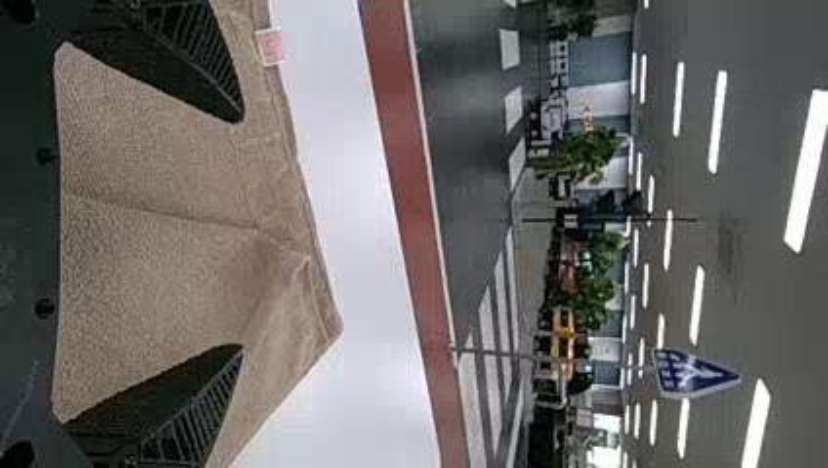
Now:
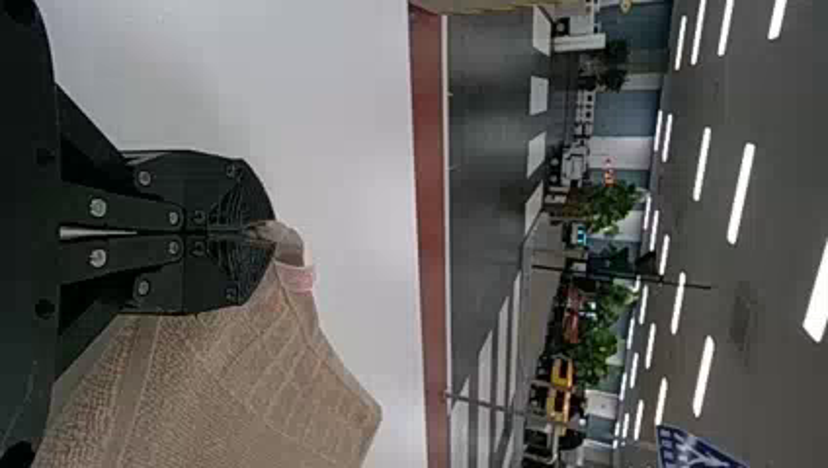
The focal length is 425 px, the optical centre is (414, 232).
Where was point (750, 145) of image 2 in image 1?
[723, 73]
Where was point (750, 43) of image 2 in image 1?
out of view
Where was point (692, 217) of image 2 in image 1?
[673, 154]
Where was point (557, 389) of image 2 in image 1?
[560, 336]
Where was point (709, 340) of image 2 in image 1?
[700, 269]
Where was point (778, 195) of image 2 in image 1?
[752, 118]
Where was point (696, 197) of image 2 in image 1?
[675, 134]
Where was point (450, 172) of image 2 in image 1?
[427, 131]
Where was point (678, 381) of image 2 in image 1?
[674, 314]
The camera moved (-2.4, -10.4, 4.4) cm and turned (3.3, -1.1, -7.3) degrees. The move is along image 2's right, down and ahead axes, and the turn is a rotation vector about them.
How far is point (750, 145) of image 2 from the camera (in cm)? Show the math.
Match in image 1: (723, 73)
Lens distortion: small
Corrected for the turn = (723, 73) rotated by (-3.3, 1.1, 7.3) degrees = (746, 139)
Shift in y = 139 - 145 = -6 px, too small to triangulate
Depth by eye ≈ 502.6 cm
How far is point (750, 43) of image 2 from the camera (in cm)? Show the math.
Match in image 1: out of view, so can't triangulate
Depth by eye ≈ 543.7 cm
